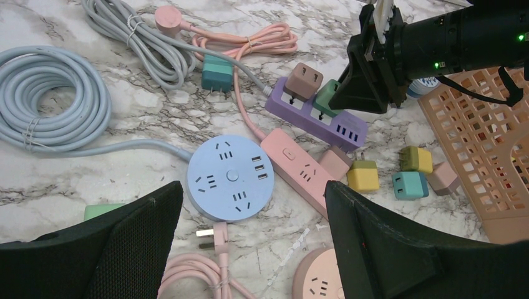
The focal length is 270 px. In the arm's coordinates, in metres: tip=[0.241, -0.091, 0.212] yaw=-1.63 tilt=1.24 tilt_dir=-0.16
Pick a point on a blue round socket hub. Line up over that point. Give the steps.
Blue round socket hub: at (230, 170)
Going straight down, the gripper lands at: (212, 221)
Offset right in the picture ~ 0.017 m
Offset up in the picture ~ 0.059 m
Picture right, in the arm's axes = (cos(yaw), sin(yaw)) = (cos(-1.63), sin(-1.63)) = (-0.059, -0.998)
Picture up, in the arm's axes = (-sin(yaw), cos(yaw)) = (0.998, -0.059)
Move = offset right * picture right + offset up * picture up = 0.017 * (-0.059, -0.998) + 0.059 * (0.998, -0.059) = (0.058, -0.020) m
Target = tip + move = (0.241, -0.091) + (0.058, -0.020) = (0.299, -0.111) m
Distance to move = sqrt(0.058**2 + (-0.020)**2) = 0.061 m
Lined up already (within 0.02 m)? 0.061 >= 0.02, so no
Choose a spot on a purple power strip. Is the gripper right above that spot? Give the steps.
Purple power strip: at (340, 130)
Going straight down, the gripper lands at: (212, 221)
Offset right in the picture ~ 0.180 m
Offset up in the picture ~ 0.136 m
Picture right, in the arm's axes = (cos(yaw), sin(yaw)) = (cos(-1.63), sin(-1.63)) = (-0.059, -0.998)
Picture up, in the arm's axes = (-sin(yaw), cos(yaw)) = (0.998, -0.059)
Move = offset right * picture right + offset up * picture up = 0.180 * (-0.059, -0.998) + 0.136 * (0.998, -0.059) = (0.125, -0.188) m
Target = tip + move = (0.241, -0.091) + (0.125, -0.188) = (0.366, -0.279) m
Distance to move = sqrt(0.125**2 + (-0.188)**2) = 0.226 m
Lined up (within 0.02 m)? 0.226 >= 0.02, so no
